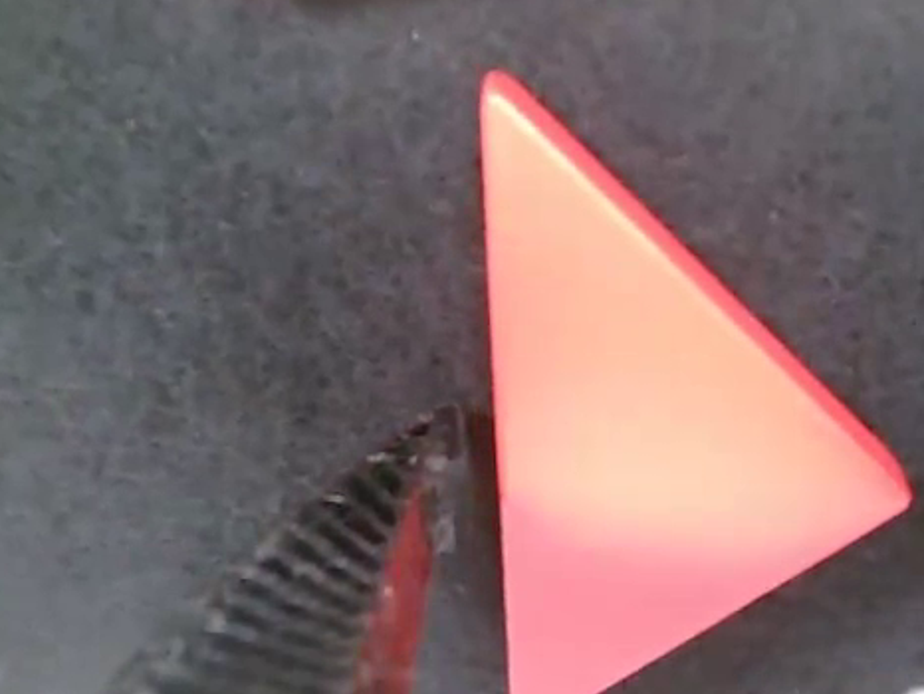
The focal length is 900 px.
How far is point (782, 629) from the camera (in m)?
0.13
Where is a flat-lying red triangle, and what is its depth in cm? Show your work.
Location: (683, 468)
Opposite edges: (494, 405), (823, 388)
Size in the image = √((823 - 494)² + (405 - 388)²) = 329 px
Actual size ≈ 4.1 cm
Distance = focal length · actual size / size in the image = 900 · 4.1 / 329 = 11.2 cm
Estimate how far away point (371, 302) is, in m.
0.11
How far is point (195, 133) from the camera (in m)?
0.10
